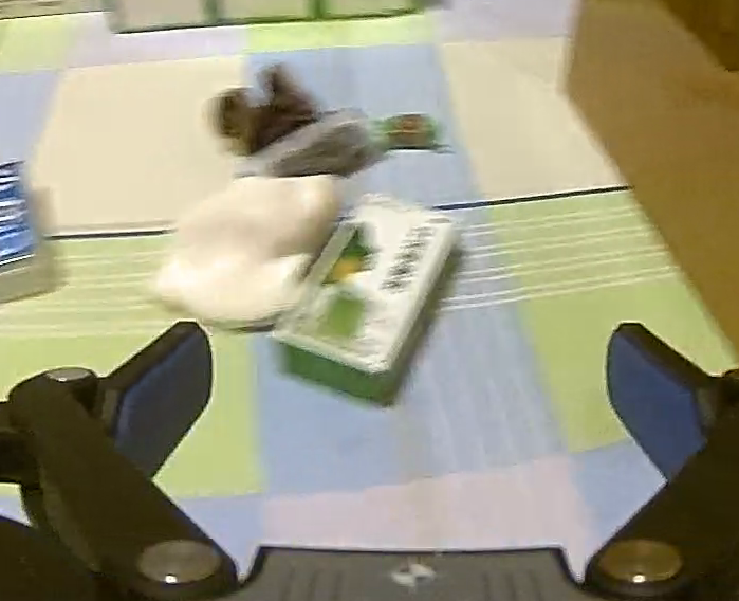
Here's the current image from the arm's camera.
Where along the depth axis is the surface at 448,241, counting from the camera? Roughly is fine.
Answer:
approximately 17in
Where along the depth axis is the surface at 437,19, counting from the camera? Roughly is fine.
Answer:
approximately 24in
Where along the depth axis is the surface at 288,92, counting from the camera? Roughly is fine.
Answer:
approximately 19in
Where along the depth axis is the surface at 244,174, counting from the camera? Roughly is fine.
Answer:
approximately 19in
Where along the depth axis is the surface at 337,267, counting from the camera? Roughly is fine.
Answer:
approximately 16in
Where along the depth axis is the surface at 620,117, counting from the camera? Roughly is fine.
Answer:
approximately 19in
